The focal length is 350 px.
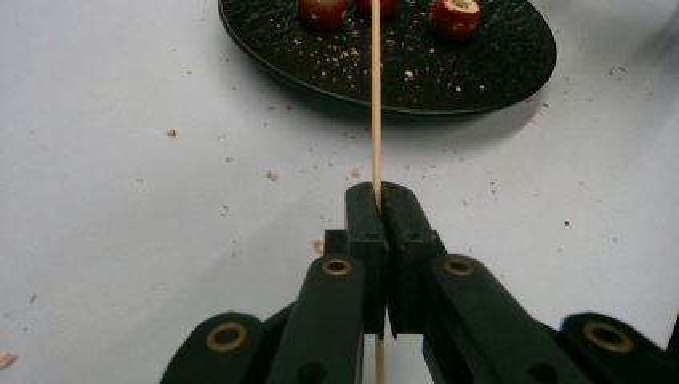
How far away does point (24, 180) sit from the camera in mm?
142

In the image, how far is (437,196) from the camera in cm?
16.1

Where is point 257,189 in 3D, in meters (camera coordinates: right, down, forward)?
(-0.036, -0.001, 0.152)

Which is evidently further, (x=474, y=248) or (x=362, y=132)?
(x=362, y=132)

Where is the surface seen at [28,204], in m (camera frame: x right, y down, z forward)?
(-0.123, 0.005, 0.136)

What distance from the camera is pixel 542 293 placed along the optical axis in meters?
0.137

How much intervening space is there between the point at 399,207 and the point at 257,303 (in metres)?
0.066

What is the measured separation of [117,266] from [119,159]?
0.053 m

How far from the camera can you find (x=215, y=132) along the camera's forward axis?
6.65 inches

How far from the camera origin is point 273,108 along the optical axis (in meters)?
0.183

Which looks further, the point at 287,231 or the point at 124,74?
the point at 124,74

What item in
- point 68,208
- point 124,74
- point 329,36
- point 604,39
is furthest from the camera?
point 604,39

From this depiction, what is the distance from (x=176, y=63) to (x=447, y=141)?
157mm

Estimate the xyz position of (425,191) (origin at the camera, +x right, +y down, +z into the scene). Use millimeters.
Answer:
(40, -1, 161)

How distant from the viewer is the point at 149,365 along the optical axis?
0.356 ft

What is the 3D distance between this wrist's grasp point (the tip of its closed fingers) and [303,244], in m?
0.037

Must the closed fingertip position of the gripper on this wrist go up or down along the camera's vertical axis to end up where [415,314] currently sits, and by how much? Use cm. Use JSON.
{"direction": "down", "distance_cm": 2.0}

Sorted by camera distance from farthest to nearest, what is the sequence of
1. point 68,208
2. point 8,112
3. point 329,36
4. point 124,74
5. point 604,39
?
point 604,39
point 329,36
point 124,74
point 8,112
point 68,208

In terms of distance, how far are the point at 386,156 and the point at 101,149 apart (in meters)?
0.131

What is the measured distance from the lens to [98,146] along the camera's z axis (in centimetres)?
15.6

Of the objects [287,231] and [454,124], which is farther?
[454,124]

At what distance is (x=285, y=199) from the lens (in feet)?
0.494

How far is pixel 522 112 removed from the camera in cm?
20.4

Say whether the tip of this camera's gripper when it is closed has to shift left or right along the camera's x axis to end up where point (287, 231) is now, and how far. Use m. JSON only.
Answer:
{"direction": "left", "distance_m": 0.031}

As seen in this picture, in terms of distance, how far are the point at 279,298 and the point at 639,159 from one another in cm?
20.8

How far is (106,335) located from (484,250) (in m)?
0.143

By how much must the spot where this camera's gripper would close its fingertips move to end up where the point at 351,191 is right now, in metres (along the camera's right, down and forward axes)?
(-0.006, -0.008, -0.012)
